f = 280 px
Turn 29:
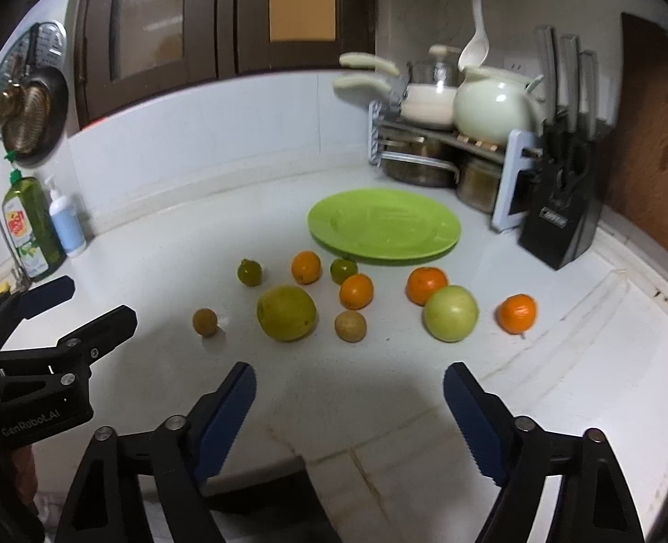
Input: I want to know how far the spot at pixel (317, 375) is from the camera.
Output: approximately 21.5 centimeters
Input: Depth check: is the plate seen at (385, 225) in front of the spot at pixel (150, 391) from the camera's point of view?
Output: nope
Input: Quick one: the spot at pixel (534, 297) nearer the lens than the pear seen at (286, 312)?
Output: nope
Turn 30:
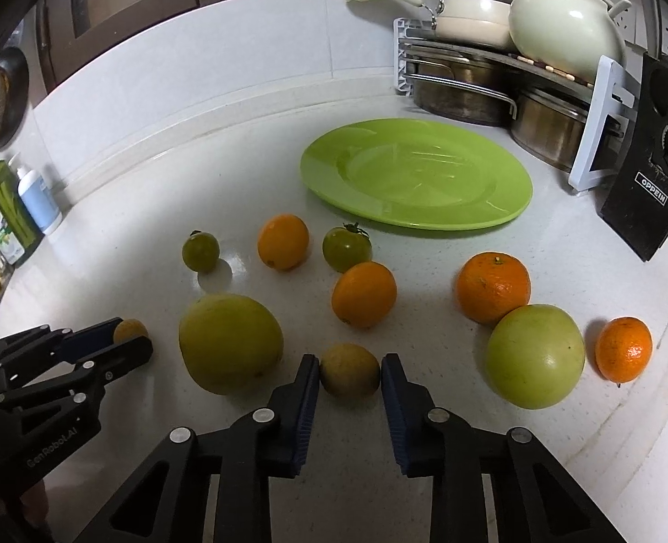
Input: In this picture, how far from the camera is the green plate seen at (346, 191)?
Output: approximately 21.5 centimeters
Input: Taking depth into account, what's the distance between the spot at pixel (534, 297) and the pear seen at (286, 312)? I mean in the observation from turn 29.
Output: approximately 28.1 centimeters
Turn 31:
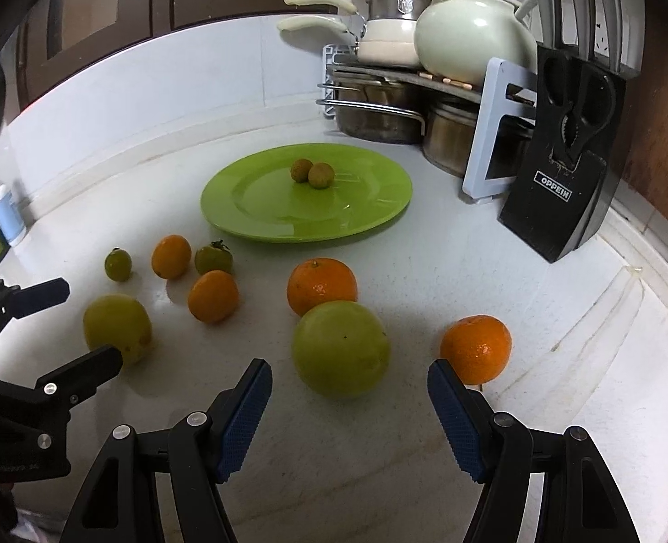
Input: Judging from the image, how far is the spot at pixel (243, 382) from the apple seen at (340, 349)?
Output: approximately 4.2 centimeters
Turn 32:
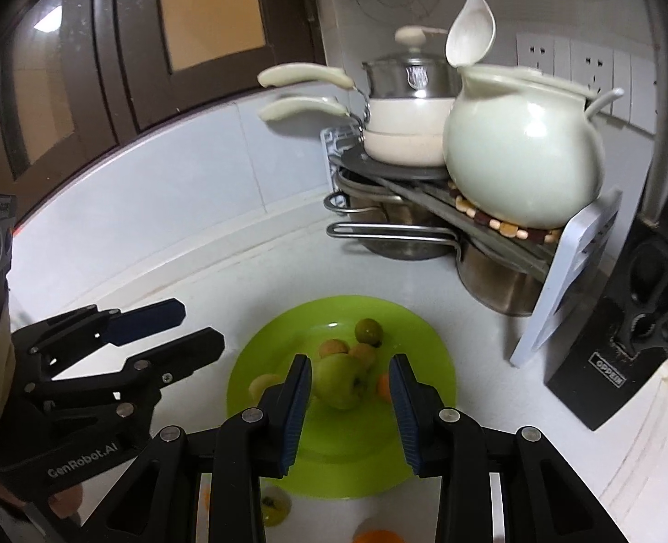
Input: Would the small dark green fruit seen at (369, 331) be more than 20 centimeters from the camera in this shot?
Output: yep
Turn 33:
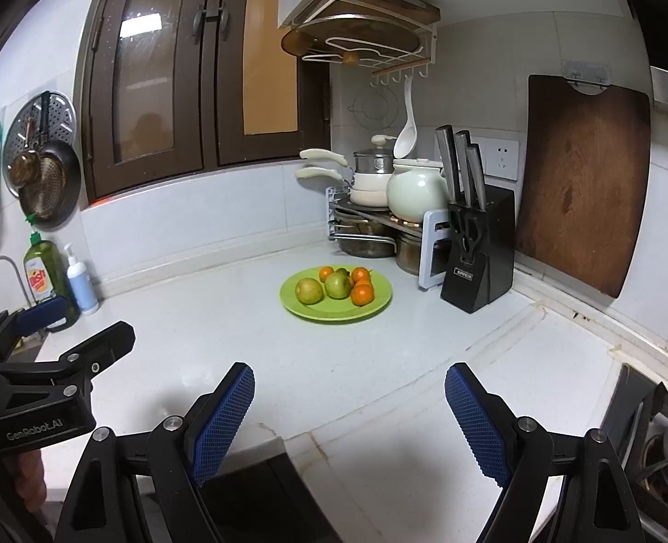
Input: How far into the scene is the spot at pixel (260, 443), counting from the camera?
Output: approximately 26.6 centimeters
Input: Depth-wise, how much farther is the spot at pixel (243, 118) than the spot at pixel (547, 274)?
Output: approximately 20.9 centimeters
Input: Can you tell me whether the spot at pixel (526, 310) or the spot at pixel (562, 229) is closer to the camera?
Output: the spot at pixel (562, 229)
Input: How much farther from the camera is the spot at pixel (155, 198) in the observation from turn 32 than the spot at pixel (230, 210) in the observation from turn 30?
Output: 13.5 centimeters
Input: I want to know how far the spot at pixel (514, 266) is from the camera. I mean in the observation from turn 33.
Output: approximately 55.4 centimeters
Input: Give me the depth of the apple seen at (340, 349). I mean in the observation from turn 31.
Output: approximately 11.4 centimeters
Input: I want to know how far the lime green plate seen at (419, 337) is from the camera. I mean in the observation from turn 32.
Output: approximately 26.7 centimeters
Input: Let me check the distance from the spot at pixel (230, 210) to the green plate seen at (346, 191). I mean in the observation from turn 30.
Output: approximately 10.8 centimeters
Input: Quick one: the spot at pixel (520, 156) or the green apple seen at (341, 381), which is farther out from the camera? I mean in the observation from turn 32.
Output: the green apple seen at (341, 381)
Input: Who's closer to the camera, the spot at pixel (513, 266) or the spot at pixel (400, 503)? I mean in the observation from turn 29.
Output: the spot at pixel (400, 503)
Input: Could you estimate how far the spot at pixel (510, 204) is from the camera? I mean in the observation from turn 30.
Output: approximately 18.6 centimeters
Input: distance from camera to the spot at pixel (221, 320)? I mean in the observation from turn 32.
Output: approximately 35.6 centimeters
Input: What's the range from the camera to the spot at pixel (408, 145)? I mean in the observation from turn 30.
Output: approximately 28.9 centimeters
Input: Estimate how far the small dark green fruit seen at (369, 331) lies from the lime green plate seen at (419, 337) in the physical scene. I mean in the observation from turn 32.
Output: approximately 5.1 centimeters
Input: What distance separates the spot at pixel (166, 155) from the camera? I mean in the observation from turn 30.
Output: approximately 39.5 centimeters
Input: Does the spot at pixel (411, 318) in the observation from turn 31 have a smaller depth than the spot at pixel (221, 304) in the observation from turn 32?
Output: yep
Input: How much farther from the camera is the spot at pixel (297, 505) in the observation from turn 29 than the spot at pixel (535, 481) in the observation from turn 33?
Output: 10.8 centimeters
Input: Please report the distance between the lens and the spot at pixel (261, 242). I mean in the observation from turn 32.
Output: approximately 48.7 centimeters
